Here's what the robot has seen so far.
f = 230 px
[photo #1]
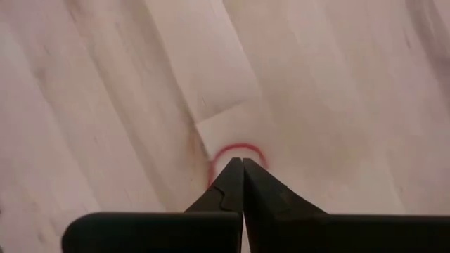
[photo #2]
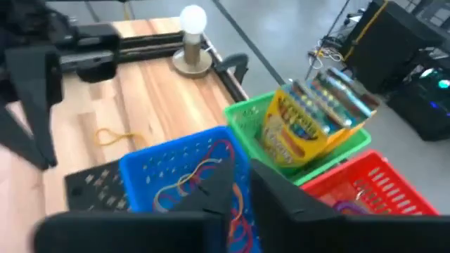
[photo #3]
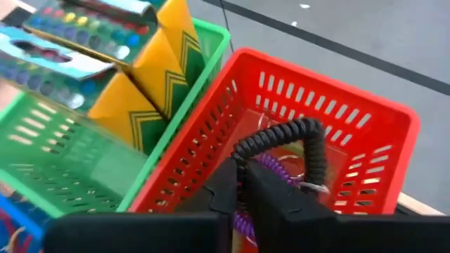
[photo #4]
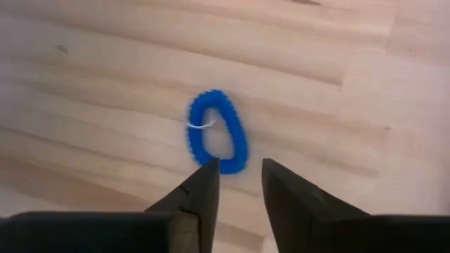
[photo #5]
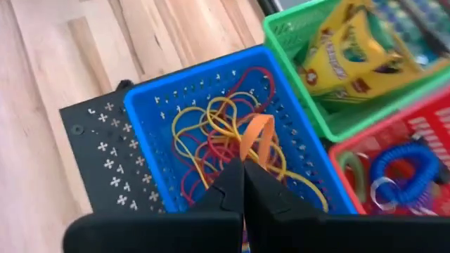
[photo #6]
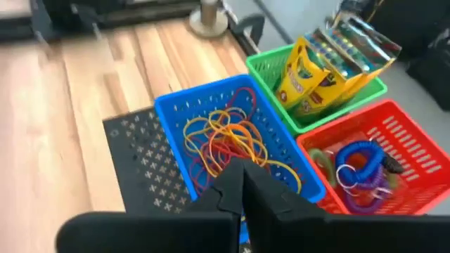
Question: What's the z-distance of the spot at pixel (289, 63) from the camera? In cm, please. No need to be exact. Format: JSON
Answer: {"estimate_cm": 28}

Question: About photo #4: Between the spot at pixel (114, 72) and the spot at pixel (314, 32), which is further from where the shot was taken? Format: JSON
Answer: {"estimate": "spot at pixel (114, 72)"}

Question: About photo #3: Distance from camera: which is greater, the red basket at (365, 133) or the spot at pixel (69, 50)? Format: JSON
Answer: {"estimate": "red basket at (365, 133)"}

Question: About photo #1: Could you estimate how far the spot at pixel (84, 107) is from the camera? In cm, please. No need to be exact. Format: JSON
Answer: {"estimate_cm": 15}

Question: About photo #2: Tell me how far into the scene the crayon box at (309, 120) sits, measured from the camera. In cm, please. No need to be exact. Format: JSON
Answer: {"estimate_cm": 22}

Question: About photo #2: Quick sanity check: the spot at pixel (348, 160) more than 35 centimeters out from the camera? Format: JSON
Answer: {"estimate": false}

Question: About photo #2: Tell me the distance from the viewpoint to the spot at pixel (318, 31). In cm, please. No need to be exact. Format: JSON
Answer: {"estimate_cm": 265}

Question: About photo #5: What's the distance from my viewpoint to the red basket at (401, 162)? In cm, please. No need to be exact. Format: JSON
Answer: {"estimate_cm": 20}

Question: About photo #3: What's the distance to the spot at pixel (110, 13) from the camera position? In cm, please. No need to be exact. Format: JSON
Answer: {"estimate_cm": 11}

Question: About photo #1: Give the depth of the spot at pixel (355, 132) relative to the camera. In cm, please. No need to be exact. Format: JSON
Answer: {"estimate_cm": 13}

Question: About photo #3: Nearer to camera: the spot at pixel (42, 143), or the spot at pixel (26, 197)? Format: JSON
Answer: {"estimate": "spot at pixel (26, 197)"}

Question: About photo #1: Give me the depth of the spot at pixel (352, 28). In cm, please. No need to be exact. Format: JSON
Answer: {"estimate_cm": 12}

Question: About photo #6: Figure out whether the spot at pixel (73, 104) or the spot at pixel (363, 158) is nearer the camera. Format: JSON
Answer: {"estimate": "spot at pixel (363, 158)"}

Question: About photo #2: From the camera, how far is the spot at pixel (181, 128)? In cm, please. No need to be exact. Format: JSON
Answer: {"estimate_cm": 47}

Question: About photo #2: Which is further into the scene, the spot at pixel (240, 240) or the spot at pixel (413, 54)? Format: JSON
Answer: {"estimate": "spot at pixel (413, 54)"}

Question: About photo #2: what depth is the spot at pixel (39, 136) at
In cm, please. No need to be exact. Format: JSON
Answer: {"estimate_cm": 14}

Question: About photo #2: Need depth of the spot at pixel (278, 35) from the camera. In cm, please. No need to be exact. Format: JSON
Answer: {"estimate_cm": 242}

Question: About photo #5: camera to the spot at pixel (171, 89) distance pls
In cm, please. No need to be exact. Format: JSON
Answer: {"estimate_cm": 16}

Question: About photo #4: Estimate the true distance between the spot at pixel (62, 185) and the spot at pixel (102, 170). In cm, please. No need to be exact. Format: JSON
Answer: {"estimate_cm": 4}

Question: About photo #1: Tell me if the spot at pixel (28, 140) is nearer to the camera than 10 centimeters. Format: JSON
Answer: {"estimate": false}

